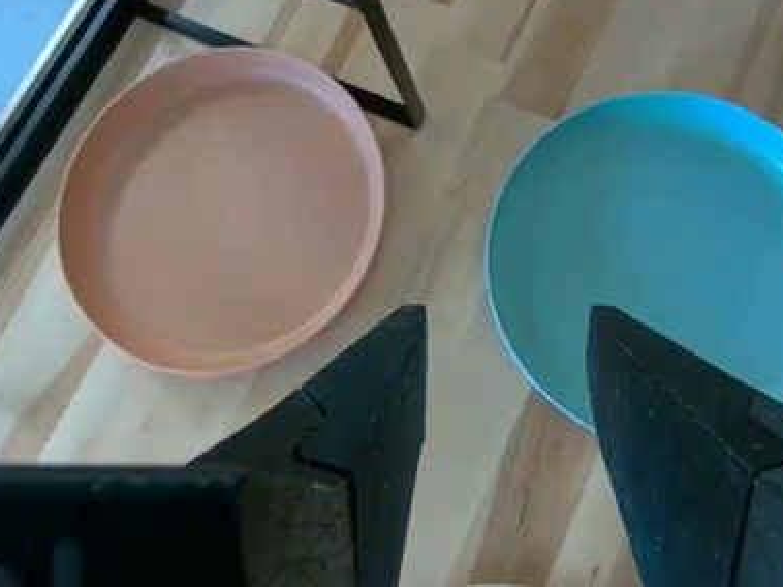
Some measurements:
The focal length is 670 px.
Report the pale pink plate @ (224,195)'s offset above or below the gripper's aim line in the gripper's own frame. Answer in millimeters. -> down by 64 millimeters
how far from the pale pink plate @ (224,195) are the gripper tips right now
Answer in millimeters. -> ~316 millimeters
